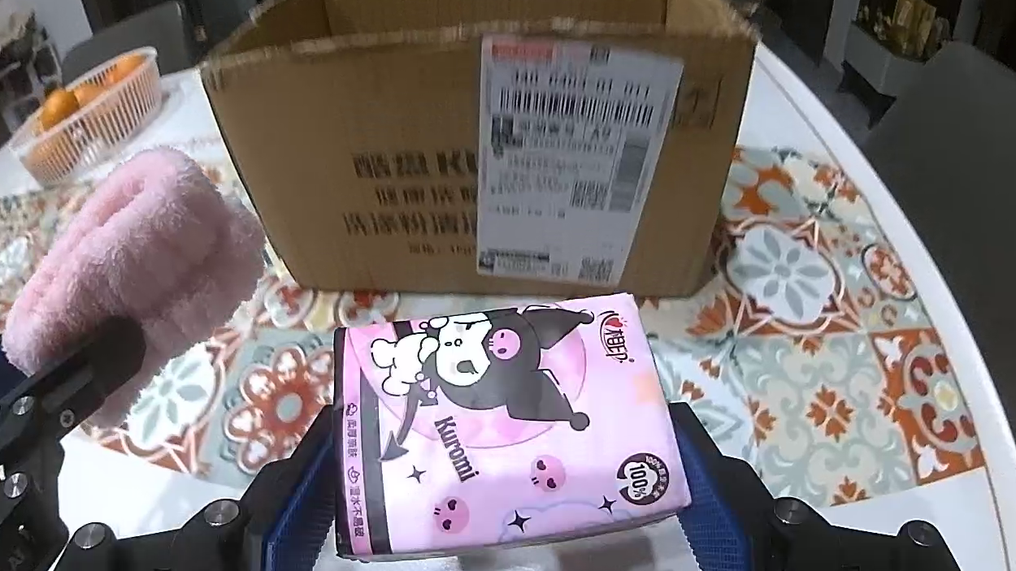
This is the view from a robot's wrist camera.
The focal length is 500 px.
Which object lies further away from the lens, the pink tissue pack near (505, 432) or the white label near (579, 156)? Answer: The white label
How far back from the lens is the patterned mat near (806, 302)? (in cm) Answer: 25.2cm
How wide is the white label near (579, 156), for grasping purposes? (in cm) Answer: 7.3cm
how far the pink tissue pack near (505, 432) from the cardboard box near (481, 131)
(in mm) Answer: 133mm
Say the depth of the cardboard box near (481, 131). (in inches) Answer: 7.5in
